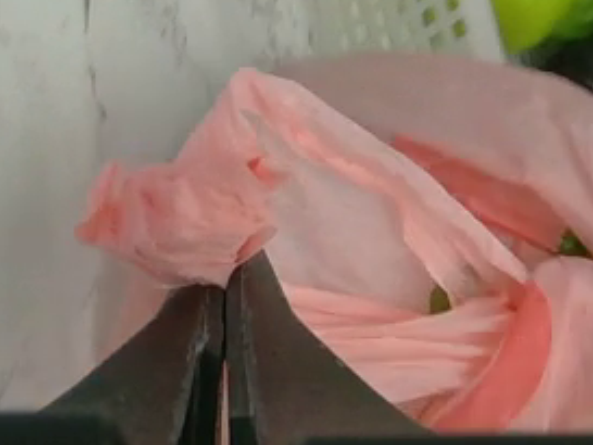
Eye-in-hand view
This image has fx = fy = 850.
Prompt: Is the surface at (x=557, y=55) further back in the scene than the surface at (x=61, y=83)?
Response: yes

Prompt: what is distance of the surface at (x=46, y=42) to the camera
Response: approx. 28.8 cm

Prompt: At what distance from the camera does the surface at (x=116, y=33) appear?
Response: approx. 30.9 cm

